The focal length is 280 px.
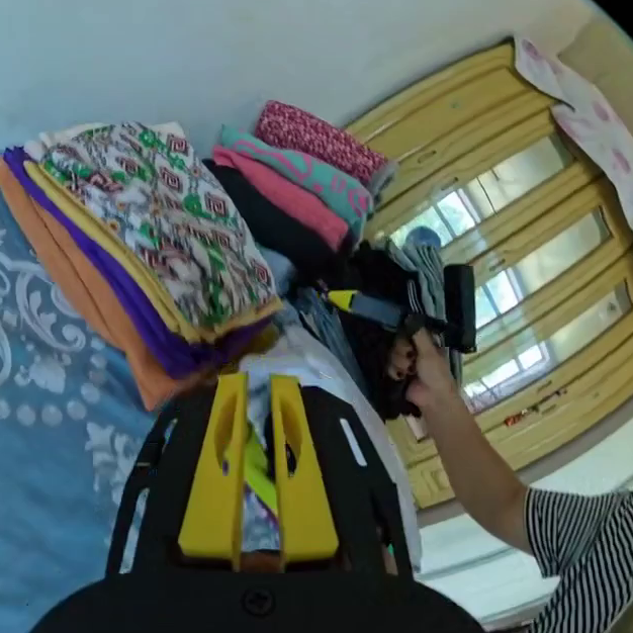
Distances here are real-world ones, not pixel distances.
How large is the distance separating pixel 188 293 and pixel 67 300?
0.490 ft

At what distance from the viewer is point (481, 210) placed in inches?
37.24

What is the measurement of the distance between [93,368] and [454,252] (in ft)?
3.621

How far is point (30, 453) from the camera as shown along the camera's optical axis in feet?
0.376

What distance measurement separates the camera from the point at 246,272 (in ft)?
1.154

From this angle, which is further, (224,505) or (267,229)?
(267,229)

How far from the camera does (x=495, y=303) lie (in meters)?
1.008

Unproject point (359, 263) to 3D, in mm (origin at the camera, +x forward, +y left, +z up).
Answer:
(611, -92, 113)

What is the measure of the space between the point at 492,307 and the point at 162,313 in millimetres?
1133

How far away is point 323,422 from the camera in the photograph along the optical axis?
0.092m

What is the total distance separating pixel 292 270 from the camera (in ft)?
1.999

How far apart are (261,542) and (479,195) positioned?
117.7cm

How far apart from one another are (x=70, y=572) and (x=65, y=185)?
1.070ft

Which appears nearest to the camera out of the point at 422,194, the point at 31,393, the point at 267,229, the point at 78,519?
the point at 78,519

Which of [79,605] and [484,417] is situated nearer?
[79,605]

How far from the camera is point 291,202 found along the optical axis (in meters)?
0.572

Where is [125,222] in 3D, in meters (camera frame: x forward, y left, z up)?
(0.205, 0.154, 0.089)

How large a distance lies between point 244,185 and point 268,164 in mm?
74

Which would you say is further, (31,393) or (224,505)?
(31,393)

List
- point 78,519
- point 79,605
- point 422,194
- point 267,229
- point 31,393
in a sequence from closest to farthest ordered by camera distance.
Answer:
point 79,605
point 78,519
point 31,393
point 267,229
point 422,194

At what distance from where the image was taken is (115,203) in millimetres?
205

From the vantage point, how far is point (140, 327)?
0.210m

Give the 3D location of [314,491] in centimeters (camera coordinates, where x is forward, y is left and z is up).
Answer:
(6.6, -0.1, -4.6)
